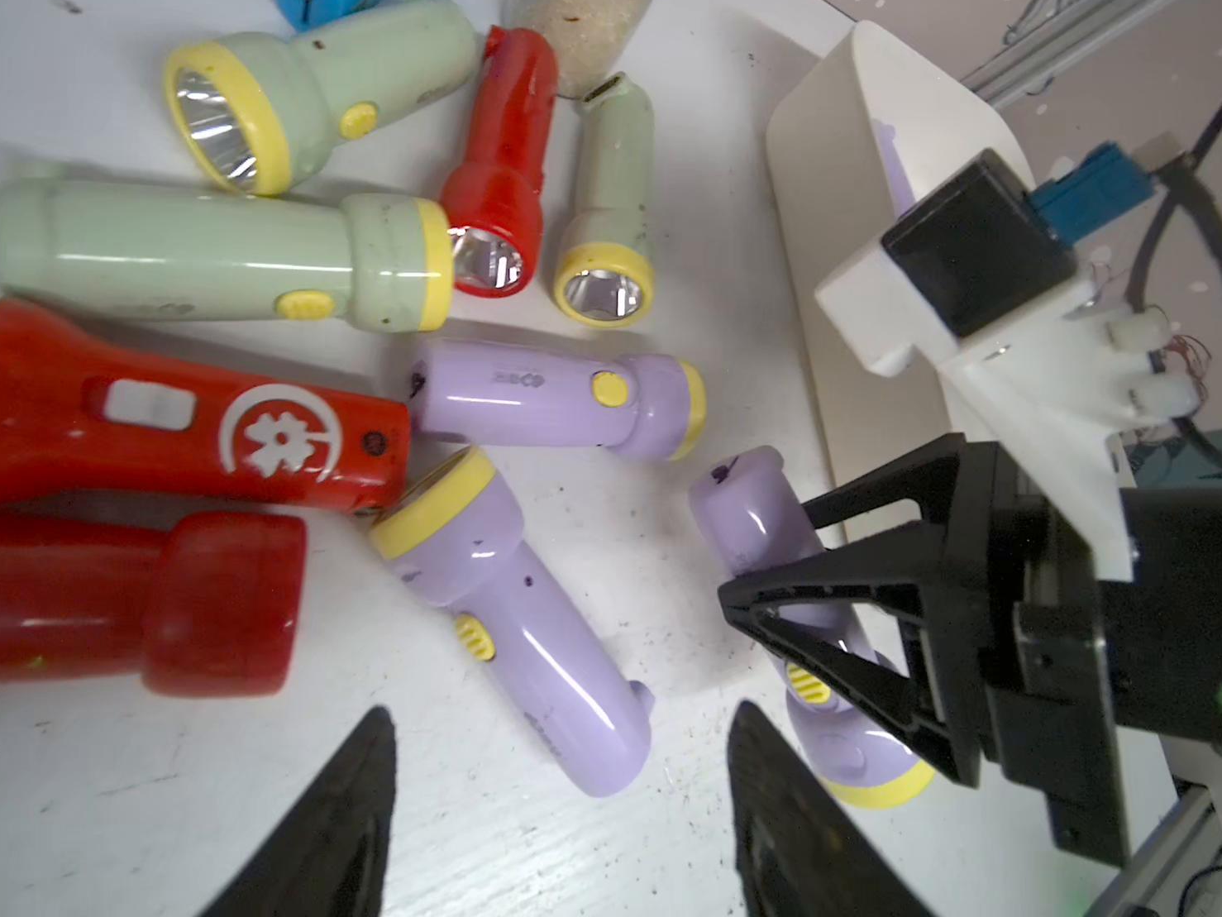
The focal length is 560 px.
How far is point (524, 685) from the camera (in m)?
0.182
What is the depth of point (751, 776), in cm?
8.3
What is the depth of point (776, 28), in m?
0.461
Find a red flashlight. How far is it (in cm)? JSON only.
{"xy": [494, 188], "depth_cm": 21.4}
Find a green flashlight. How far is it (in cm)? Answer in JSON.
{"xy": [268, 98], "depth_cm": 17.3}
